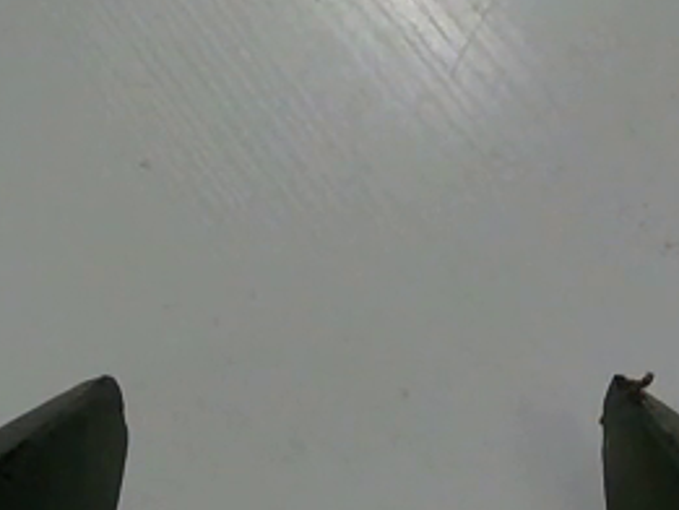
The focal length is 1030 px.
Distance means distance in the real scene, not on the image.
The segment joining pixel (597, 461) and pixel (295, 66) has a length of 137 mm.
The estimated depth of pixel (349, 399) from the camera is 304 mm.
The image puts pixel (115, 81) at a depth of 324 mm.
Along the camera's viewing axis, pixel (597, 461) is 269 mm out.
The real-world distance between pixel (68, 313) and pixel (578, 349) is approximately 178 mm.
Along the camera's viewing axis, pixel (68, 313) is 353 mm out.
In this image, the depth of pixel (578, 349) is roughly 265 mm.
